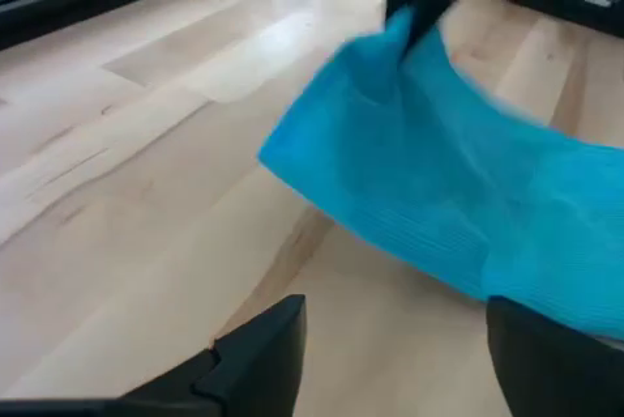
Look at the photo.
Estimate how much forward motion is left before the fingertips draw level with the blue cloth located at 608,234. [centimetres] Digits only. 10.9
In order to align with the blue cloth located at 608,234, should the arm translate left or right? right
